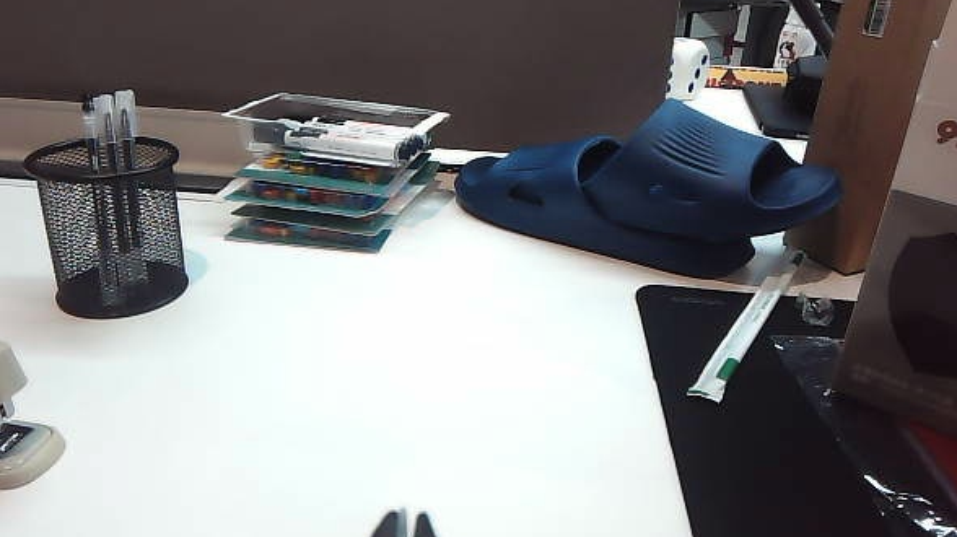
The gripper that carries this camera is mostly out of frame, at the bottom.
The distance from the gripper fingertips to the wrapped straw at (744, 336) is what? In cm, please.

41.9cm

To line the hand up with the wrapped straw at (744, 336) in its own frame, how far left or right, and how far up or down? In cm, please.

right by 17.3cm and down by 21.6cm

